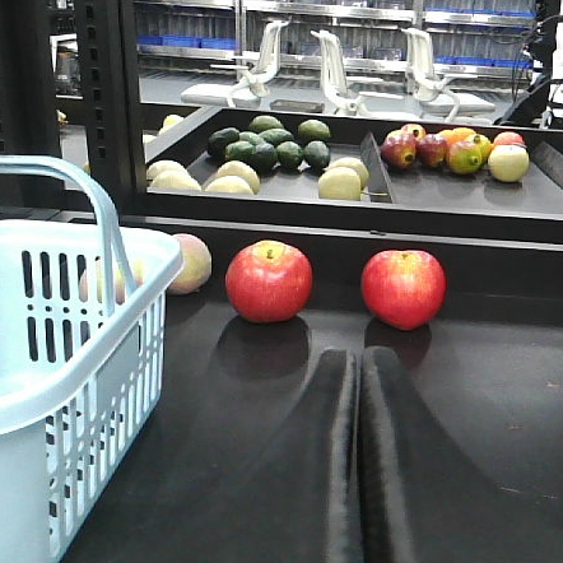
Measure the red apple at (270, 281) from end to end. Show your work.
Real size ≈ 9.5 cm
Edges: (226, 281), (311, 281)
Size in the image = 311 − 226 = 85 px
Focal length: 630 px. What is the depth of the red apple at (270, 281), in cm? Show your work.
Depth = focal length × real size ÷ size in the image = 630 × 9.5 ÷ 85 = 70.4 cm
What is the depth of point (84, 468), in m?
0.418
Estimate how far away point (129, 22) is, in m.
0.821
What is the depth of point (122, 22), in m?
0.802
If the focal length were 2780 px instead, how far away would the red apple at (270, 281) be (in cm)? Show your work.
Depth = focal length × real size ÷ size in the image = 2780 × 9.5 ÷ 85 = 310.7 cm
